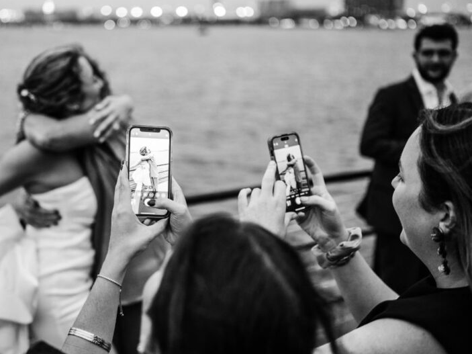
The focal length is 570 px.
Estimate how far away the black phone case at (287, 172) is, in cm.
193.5
